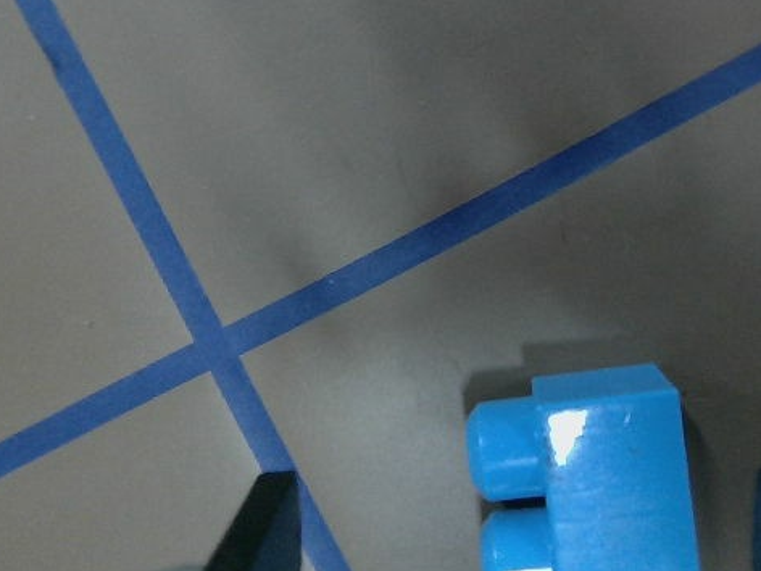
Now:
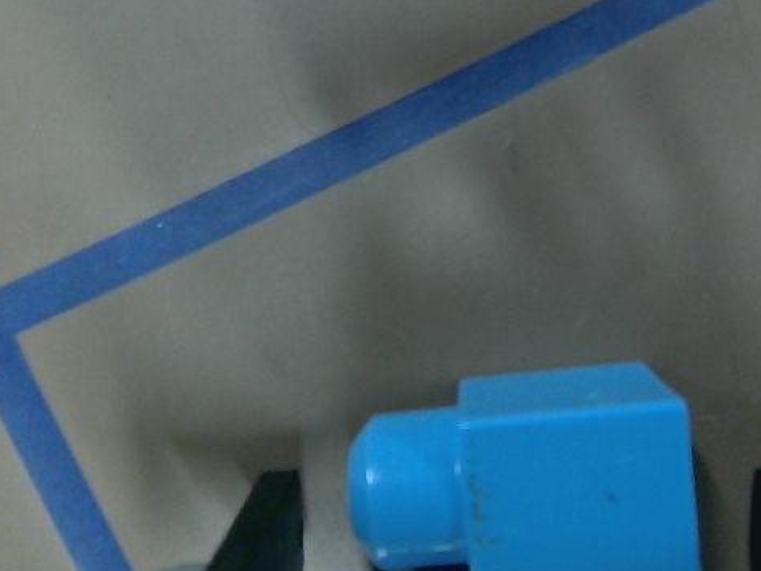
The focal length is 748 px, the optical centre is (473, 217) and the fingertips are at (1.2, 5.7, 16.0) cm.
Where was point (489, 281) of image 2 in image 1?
[548, 311]
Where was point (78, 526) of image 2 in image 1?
[283, 481]
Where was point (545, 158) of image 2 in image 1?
[583, 229]
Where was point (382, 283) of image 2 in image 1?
[476, 315]
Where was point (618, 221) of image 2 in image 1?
[633, 270]
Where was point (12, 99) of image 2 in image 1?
[233, 201]
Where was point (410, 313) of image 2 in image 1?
[496, 335]
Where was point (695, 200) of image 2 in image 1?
[686, 254]
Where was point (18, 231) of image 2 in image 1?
[239, 288]
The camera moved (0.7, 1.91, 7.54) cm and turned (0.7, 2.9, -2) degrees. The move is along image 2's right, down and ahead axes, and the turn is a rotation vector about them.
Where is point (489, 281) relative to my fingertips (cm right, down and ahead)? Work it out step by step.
Match in image 1: (548, 311)
Lens distortion: small
Corrected for the turn = (548, 311) rotated by (-0.7, -2.9, 2) degrees = (507, 322)
Shift in y = 322 - 281 = 41 px
Pixels from centre = 322 - 217 = 105 px
Depth = (focal length × move down - pixels from centre × move ahead) / shift = (748 × 1.91 - 105 × 7.54) / 41 = (1428.68 - 791.7) / 41 = 636.98 / 41 = 15.5 cm
Right of the camera = (x - centre x) × depth / focal length = (489 - 473) × 15.5 / 748 = 0.3 cm
Down from the camera = (y - centre y) × depth / focal length = (281 - 217) × 15.5 / 748 = 1.3 cm
From the fingertips = (right, down, depth) - fingertips = (0.3, 1.3, 15.5) - (1.2, 5.7, 16.0) = (-0.9, -4.4, -0.5) cm
Between the fingers? no
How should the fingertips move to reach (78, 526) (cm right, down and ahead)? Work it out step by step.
Match in image 1: (283, 481)
Lens distortion: small
Corrected for the turn = (283, 481) rotated by (-0.7, -2.9, 2) degrees = (232, 488)
Shift in x = 232 - 78 = 154 px
Pixels from centre = 232 - 473 = -241 px
Depth = (focal length × move right - pixels from centre × move ahead) / shift = (748 × 0.7 - (-241) × 7.54) / 154 = (523.6 - (-1817.14)) / 154 = 2340.74 / 154 = 15.2 cm
Right of the camera = (x - centre x) × depth / focal length = (78 - 473) × 15.2 / 748 = -8.0 cm
Down from the camera = (y - centre y) × depth / focal length = (526 - 217) × 15.2 / 748 = 6.3 cm
From the fingertips = (right, down, depth) - fingertips = (-8.0, 6.3, 15.2) - (1.2, 5.7, 16.0) = (-9.2, 0.6, -0.8) cm
Between the fingers? no
